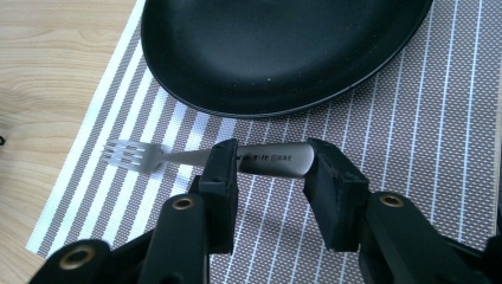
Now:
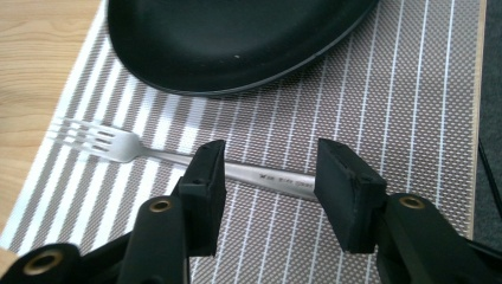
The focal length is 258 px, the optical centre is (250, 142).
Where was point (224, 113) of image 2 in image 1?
[254, 132]
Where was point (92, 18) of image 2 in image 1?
[122, 30]
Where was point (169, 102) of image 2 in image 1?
[200, 118]
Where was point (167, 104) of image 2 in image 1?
[197, 120]
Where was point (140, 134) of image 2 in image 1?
[170, 147]
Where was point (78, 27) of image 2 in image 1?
[107, 38]
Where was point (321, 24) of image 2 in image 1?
[351, 54]
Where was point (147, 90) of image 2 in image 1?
[177, 105]
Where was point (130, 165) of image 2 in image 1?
[160, 177]
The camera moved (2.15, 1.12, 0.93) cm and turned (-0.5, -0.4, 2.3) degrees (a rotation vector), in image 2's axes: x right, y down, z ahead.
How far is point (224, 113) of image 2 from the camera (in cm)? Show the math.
Match in image 1: (254, 132)
Lens distortion: small
Corrected for the turn = (254, 132) rotated by (0.5, 0.4, -2.3) degrees = (255, 130)
Shift in x = 255 - 224 = 31 px
Pixels from centre = 255 - 250 = 5 px
Depth = (focal length × move right - pixels from centre × move ahead) / shift = (258 × 2.15 - 5 × 0.93) / 31 = (554.7 - 4.65) / 31 = 550.05 / 31 = 17.7 cm
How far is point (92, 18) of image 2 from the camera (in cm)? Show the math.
Match in image 1: (122, 30)
Lens distortion: small
Corrected for the turn = (122, 30) rotated by (0.5, 0.4, -2.3) degrees = (119, 33)
Shift in x = 119 - 92 = 27 px
Pixels from centre = 119 - 250 = -131 px
Depth = (focal length × move right - pixels from centre × move ahead) / shift = (258 × 2.15 - (-131) × 0.93) / 27 = (554.7 - (-121.83)) / 27 = 676.53 / 27 = 25.1 cm
